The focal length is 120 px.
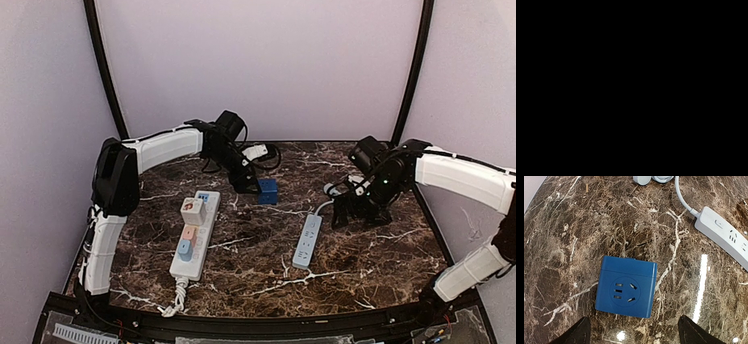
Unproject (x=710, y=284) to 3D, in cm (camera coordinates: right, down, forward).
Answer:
(13.1, 4.1, 17.4)

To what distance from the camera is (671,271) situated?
179 mm

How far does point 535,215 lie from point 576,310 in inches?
9.48

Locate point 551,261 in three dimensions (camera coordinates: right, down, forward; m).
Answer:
(-0.148, 0.002, 0.185)

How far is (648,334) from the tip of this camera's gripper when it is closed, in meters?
0.094

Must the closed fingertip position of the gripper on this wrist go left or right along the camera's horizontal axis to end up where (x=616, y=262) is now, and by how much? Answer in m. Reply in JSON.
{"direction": "left", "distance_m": 0.020}

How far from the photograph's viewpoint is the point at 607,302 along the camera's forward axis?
0.379ft

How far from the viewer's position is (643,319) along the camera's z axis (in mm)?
166

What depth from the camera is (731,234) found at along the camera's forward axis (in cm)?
16.2

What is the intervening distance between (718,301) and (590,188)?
0.335 meters

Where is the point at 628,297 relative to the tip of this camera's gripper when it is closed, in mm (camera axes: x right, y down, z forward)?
(-7, -17, 23)

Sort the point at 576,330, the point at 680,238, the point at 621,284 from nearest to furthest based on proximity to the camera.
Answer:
the point at 576,330, the point at 621,284, the point at 680,238

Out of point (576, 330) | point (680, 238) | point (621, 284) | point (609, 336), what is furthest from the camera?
point (680, 238)

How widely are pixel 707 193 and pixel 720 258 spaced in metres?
0.158

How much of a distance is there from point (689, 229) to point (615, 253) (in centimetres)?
13.5

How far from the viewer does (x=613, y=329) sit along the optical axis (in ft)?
0.534

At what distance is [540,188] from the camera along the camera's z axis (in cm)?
22.8

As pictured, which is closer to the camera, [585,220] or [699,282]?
[699,282]

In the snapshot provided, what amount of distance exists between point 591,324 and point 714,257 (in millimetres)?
238

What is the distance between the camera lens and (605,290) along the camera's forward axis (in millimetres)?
118

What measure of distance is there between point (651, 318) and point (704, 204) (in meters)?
0.243

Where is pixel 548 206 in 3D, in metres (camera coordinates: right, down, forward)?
(-0.196, -0.126, 0.211)

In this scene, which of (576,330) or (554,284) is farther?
(554,284)

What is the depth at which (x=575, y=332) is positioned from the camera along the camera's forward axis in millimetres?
64

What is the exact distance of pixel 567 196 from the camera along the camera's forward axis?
21.4 centimetres

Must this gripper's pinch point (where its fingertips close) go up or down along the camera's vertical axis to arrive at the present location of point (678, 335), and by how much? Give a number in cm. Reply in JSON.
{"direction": "down", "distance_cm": 6.6}

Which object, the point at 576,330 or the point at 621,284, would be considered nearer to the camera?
the point at 576,330
